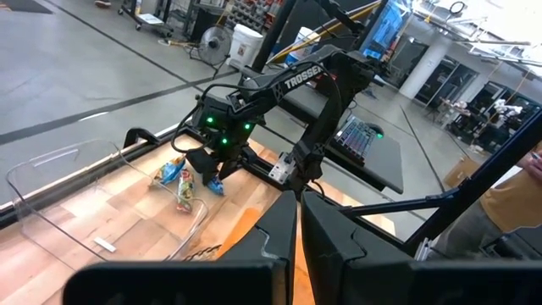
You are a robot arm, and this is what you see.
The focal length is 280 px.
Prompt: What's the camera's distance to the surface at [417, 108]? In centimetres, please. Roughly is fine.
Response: roughly 517 centimetres

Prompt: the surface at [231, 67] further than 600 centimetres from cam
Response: no

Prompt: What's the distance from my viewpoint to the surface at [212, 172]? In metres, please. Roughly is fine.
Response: roughly 0.62 metres

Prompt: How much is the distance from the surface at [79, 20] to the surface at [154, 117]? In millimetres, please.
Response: roughly 2075 millimetres

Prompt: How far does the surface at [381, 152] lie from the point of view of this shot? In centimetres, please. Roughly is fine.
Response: roughly 121 centimetres

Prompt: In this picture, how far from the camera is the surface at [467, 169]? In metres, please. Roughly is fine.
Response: roughly 3.52 metres

